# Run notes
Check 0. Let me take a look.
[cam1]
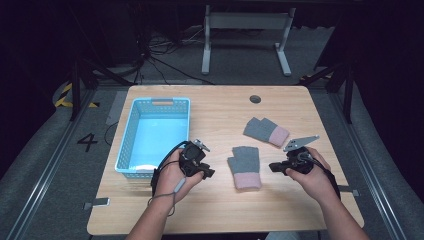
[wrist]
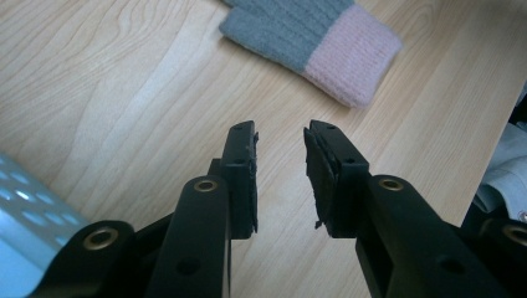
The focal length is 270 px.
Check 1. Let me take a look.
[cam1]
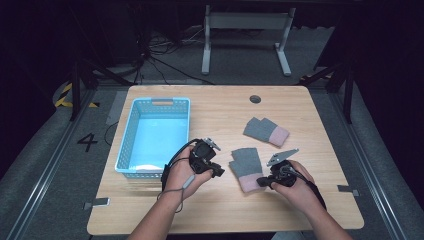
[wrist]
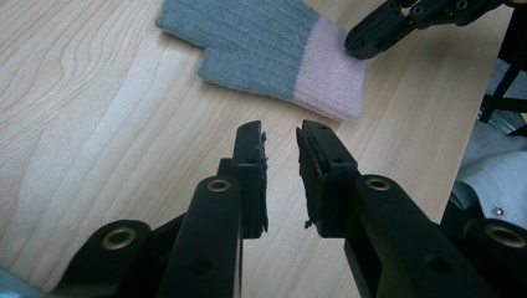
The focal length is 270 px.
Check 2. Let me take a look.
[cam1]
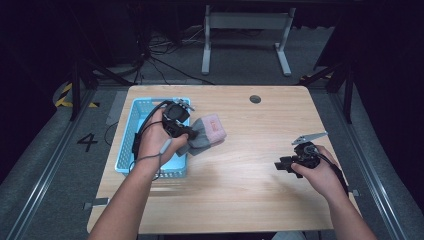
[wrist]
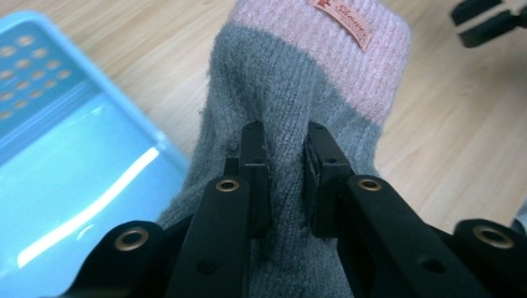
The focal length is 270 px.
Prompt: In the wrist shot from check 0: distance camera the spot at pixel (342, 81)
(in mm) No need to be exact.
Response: 194

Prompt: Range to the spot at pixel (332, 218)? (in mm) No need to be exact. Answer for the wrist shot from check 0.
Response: 84

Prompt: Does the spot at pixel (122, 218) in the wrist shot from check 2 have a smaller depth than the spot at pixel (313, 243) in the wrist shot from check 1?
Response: Nope

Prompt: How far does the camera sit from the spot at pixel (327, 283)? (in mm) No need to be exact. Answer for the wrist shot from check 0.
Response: 171

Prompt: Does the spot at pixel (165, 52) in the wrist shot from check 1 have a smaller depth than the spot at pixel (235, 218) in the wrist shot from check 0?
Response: Nope

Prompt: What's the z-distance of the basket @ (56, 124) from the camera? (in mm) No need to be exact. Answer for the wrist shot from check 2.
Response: 266

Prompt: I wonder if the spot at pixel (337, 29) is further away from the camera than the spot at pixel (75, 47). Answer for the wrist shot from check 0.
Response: Yep

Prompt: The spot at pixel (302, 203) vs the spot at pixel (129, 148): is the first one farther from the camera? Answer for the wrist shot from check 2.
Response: Nope

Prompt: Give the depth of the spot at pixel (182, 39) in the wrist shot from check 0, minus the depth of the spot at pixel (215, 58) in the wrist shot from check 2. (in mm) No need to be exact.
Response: 61

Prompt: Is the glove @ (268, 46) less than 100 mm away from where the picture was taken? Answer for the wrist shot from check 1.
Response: Nope

